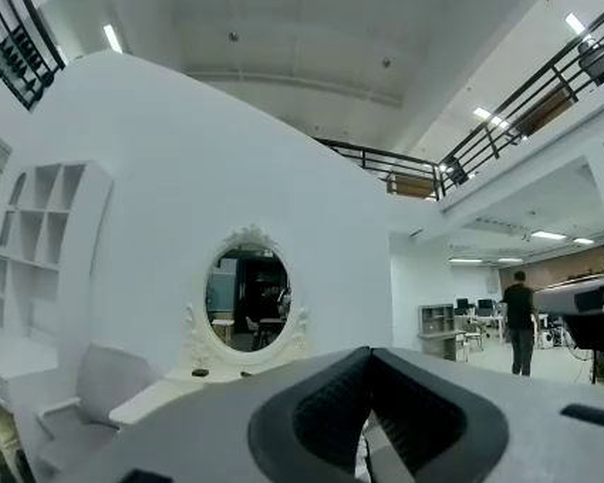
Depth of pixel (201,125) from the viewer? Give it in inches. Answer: 56.1
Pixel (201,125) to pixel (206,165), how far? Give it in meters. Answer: 0.360
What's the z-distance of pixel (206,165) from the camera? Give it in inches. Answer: 52.6
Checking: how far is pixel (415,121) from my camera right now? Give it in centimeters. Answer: 440.8
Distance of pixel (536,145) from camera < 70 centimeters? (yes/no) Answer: no
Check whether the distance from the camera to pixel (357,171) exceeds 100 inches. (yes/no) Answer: no
